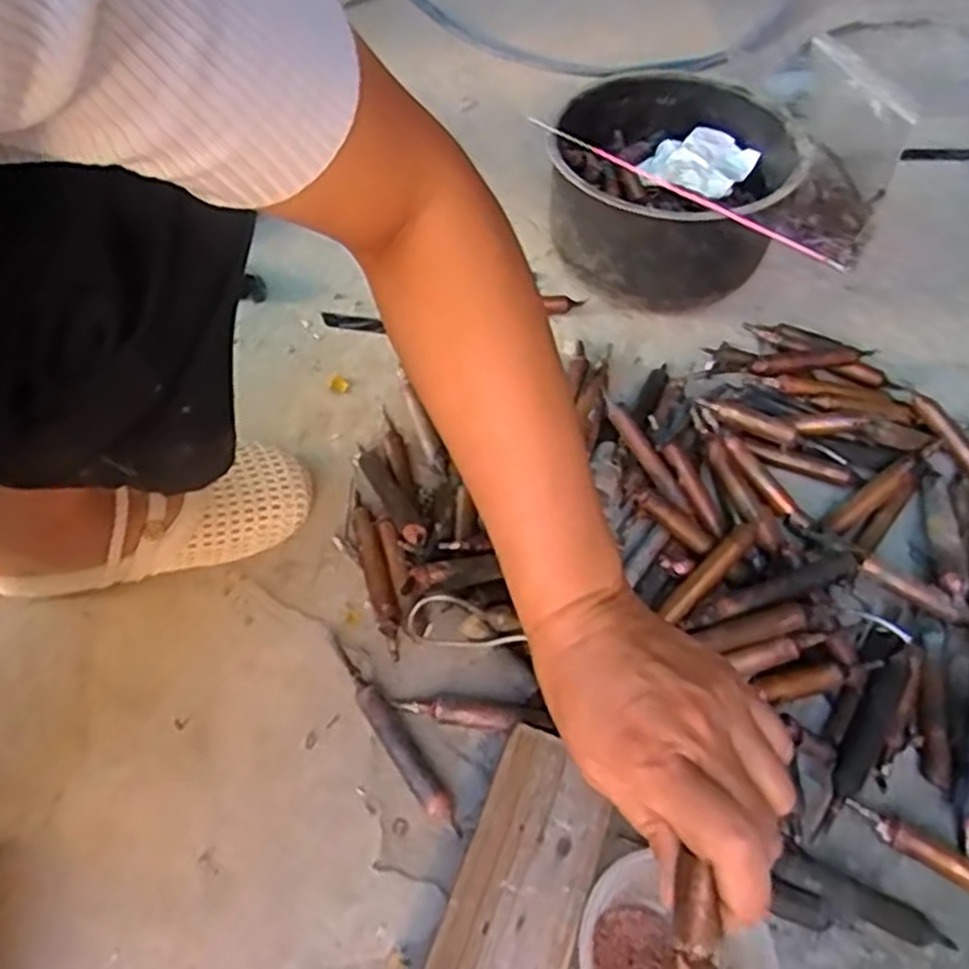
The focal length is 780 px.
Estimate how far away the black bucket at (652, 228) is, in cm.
76.6
